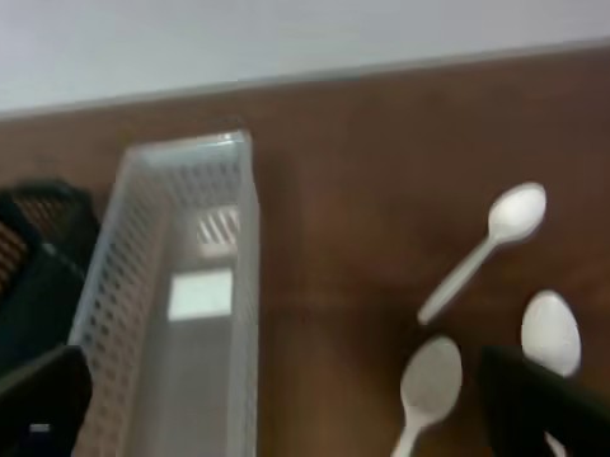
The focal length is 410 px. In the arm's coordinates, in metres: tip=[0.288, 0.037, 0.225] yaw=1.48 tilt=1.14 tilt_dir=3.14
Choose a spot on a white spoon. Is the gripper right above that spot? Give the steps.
White spoon: at (520, 207)
Spot straight below the gripper: below the picture
Offset right in the picture ≈ 0.178 m
Offset up in the picture ≈ 0.215 m
Picture right, in the arm's axes = (cos(yaw), sin(yaw)) = (cos(1.48), sin(1.48)) = (0.091, 0.996)
Picture up, in the arm's axes = (-sin(yaw), cos(yaw)) = (-0.996, 0.091)
Move = offset right × picture right + offset up × picture up = 0.178 × (0.091, 0.996) + 0.215 × (-0.996, 0.091) = (-0.198, 0.197) m
New position = tip + move = (0.288, 0.037) + (-0.198, 0.197) = (0.090, 0.234) m
Length of the move = √((-0.198)² + 0.197²) = 0.279 m
Lined up (within 0.02 m)? 0.279 ≥ 0.02, so no
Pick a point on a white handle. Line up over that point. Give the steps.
White handle: at (465, 268)
Spot straight below the gripper: below the picture
Offset right in the picture ≈ 0.121 m
Offset up in the picture ≈ 0.169 m
Picture right, in the arm's axes = (cos(yaw), sin(yaw)) = (cos(1.48), sin(1.48)) = (0.091, 0.996)
Picture up, in the arm's axes = (-sin(yaw), cos(yaw)) = (-0.996, 0.091)
Move = offset right × picture right + offset up × picture up = 0.121 × (0.091, 0.996) + 0.169 × (-0.996, 0.091) = (-0.157, 0.136) m
New position = tip + move = (0.288, 0.037) + (-0.157, 0.136) = (0.131, 0.173) m
Length of the move = √((-0.157)² + 0.136²) = 0.208 m
Lined up before the move (within 0.02 m)? 0.208 ≥ 0.02, so no
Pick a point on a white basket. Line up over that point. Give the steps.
White basket: at (174, 370)
Spot straight below the gripper: below the picture
Offset right in the picture ≈ -0.133 m
Offset up in the picture ≈ 0.098 m
Picture right, in the arm's axes = (cos(yaw), sin(yaw)) = (cos(1.48), sin(1.48)) = (0.091, 0.996)
Picture up, in the arm's axes = (-sin(yaw), cos(yaw)) = (-0.996, 0.091)
Move = offset right × picture right + offset up × picture up = -0.133 × (0.091, 0.996) + 0.098 × (-0.996, 0.091) = (-0.110, -0.124) m
New position = tip + move = (0.288, 0.037) + (-0.110, -0.124) = (0.178, -0.087) m
Length of the move = √((-0.110)² + (-0.124)²) = 0.166 m
Lined up before the move (within 0.02 m)? 0.166 ≥ 0.02, so no
